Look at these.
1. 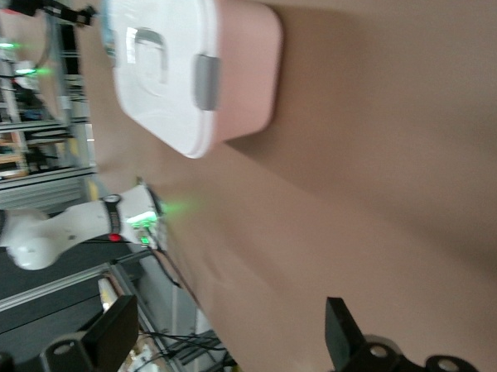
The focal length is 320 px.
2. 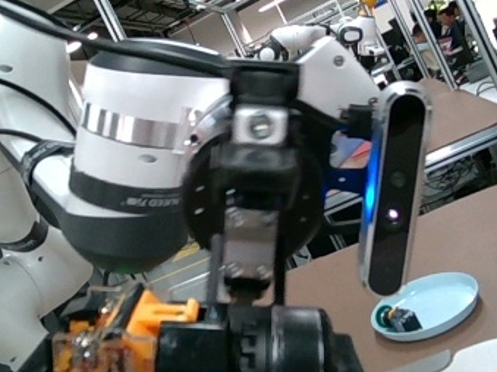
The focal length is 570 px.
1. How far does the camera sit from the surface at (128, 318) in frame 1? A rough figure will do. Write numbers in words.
Fourteen centimetres.
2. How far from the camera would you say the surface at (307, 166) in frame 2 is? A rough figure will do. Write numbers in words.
Twenty-five centimetres.
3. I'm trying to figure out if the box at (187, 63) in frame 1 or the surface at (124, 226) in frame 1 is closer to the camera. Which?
The box at (187, 63) in frame 1.
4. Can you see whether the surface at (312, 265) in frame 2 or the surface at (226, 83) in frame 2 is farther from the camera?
The surface at (312, 265) in frame 2.
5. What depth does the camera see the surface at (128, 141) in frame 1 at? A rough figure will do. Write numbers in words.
One hundred ten centimetres.
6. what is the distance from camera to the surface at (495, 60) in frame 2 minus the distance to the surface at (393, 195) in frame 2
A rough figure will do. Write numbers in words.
One hundred sixty-one centimetres.
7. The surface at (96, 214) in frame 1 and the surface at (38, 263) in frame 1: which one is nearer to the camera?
The surface at (38, 263) in frame 1.
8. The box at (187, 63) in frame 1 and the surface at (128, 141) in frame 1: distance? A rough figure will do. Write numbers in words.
Seventy-six centimetres.
